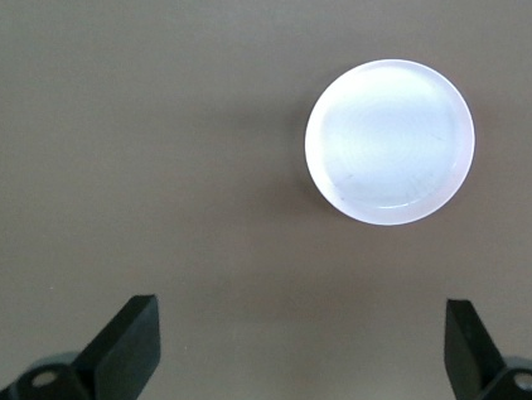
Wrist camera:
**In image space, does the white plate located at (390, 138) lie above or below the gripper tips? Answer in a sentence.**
In the picture, the white plate located at (390, 138) is above the gripper tips.

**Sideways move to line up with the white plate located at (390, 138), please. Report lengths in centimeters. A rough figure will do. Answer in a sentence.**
The left/right displacement of the white plate located at (390, 138) relative to the tool tip is 7 centimeters right.

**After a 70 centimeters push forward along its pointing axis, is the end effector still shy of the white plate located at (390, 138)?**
no

